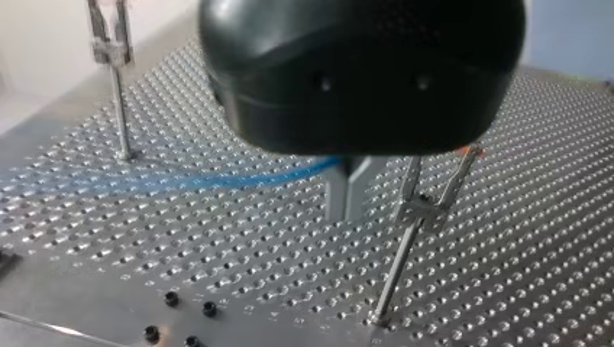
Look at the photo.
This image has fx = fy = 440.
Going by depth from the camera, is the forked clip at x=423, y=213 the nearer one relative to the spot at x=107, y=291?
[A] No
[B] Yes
B
